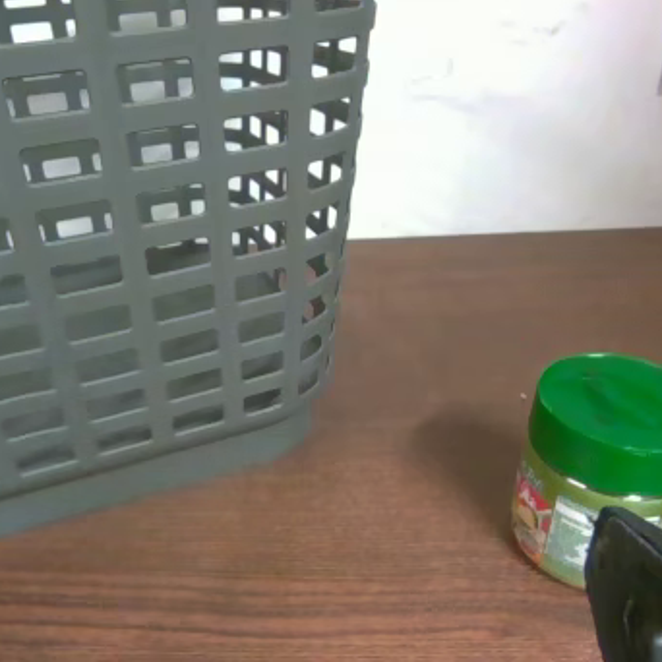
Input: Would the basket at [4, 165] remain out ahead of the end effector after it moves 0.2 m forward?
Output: No
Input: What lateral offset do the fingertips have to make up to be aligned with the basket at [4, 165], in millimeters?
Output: 88 left
